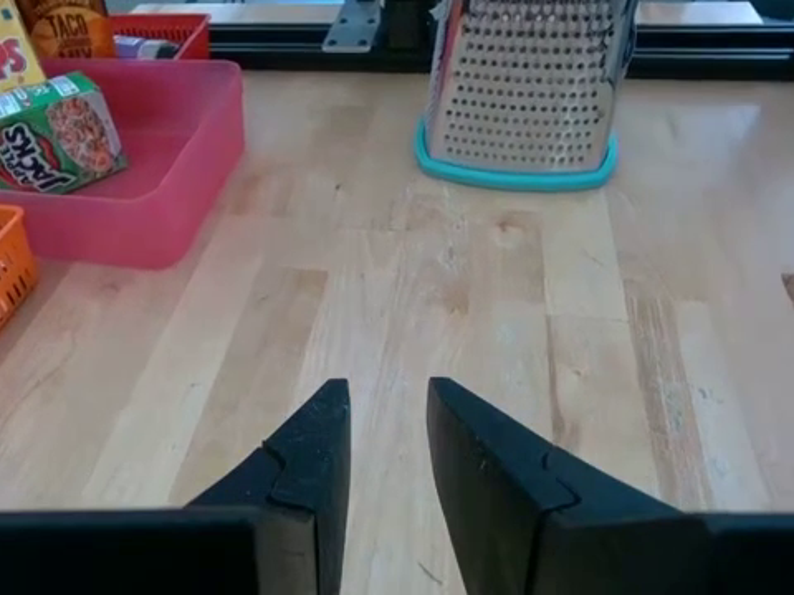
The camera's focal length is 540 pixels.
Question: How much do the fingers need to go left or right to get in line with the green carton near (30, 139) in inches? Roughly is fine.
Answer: Left by 9 inches.

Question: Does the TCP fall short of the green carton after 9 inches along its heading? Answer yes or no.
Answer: Yes.

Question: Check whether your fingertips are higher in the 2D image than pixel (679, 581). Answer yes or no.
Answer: Yes.

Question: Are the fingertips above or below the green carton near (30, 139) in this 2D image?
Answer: Below.

